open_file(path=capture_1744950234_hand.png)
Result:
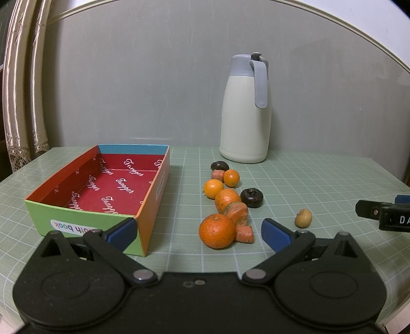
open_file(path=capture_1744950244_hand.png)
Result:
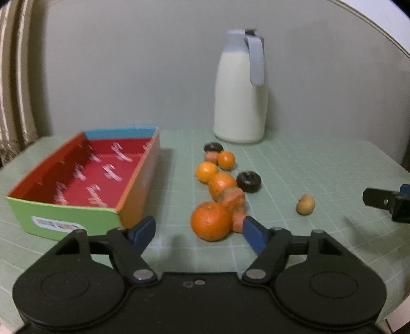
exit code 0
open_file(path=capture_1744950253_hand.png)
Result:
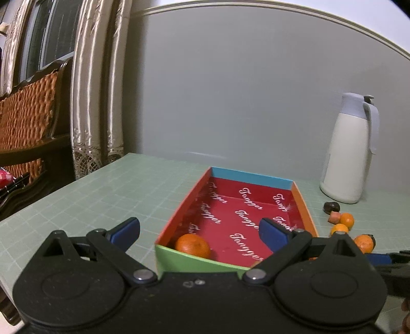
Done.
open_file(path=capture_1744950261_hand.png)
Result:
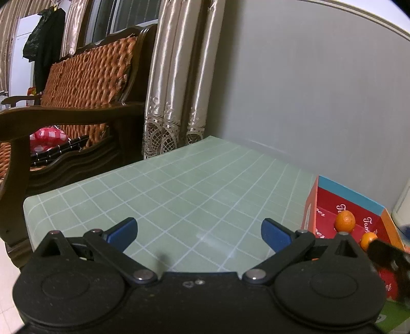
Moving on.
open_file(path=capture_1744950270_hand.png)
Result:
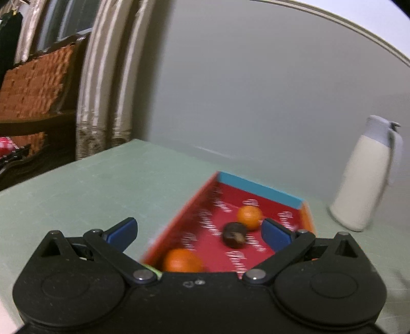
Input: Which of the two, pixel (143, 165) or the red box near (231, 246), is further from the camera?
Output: pixel (143, 165)
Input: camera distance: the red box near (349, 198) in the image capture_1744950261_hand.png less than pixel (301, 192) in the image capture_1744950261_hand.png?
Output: yes
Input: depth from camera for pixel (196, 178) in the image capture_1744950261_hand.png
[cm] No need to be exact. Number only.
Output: 34
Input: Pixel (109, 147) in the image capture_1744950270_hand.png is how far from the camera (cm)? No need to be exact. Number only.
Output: 57
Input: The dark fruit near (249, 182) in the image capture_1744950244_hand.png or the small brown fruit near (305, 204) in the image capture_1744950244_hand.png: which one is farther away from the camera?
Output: dark fruit
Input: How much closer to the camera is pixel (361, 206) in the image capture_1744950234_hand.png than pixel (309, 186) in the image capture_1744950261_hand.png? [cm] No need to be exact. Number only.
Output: 23
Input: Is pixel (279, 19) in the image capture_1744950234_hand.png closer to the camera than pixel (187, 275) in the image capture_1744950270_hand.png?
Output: no
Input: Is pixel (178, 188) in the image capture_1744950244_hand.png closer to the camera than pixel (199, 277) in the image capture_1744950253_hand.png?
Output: no
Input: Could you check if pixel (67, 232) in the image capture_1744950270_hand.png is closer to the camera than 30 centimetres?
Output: yes
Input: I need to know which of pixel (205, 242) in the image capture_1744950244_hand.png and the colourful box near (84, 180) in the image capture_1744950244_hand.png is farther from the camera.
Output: colourful box near (84, 180) in the image capture_1744950244_hand.png
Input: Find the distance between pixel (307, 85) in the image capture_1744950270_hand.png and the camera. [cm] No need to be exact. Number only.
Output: 42
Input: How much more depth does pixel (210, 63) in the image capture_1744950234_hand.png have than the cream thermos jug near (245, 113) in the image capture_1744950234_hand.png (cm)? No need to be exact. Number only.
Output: 10
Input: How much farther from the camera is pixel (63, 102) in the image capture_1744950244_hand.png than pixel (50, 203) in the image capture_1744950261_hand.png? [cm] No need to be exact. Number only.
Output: 30
